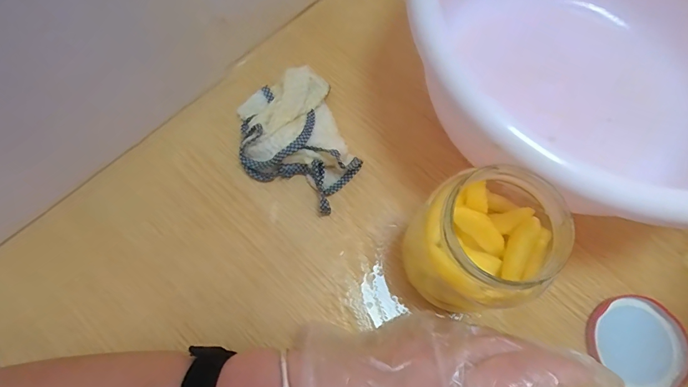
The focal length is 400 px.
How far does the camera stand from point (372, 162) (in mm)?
345

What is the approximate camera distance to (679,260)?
32.0 centimetres

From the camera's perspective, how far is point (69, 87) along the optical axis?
9.30 inches

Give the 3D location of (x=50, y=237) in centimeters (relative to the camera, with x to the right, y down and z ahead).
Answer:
(-24.0, 3.6, 32.3)

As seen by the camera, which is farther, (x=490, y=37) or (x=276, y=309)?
(x=490, y=37)

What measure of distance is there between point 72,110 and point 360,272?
0.231 meters

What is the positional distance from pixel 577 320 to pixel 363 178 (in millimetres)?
199

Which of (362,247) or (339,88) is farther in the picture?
(339,88)

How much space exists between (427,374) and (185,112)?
0.952 ft

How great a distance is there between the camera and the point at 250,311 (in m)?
0.298

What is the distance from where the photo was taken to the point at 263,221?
1.073 feet

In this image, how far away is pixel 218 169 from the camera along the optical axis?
0.340 meters

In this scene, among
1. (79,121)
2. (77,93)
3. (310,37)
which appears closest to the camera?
(77,93)

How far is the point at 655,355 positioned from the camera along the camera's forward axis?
0.953ft

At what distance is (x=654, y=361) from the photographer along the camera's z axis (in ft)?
0.948

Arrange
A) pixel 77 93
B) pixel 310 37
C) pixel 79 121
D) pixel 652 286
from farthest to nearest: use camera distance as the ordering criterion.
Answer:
pixel 310 37 → pixel 652 286 → pixel 79 121 → pixel 77 93

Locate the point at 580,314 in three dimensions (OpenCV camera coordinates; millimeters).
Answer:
(181, 93, 303)

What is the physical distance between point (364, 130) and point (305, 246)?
116 mm

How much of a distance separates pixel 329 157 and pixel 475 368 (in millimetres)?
186

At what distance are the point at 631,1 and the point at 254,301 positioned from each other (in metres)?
0.412

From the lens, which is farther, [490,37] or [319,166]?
[490,37]

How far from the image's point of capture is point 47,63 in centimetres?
20.0

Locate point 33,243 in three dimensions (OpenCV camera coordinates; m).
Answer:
(-0.251, 0.040, 0.319)
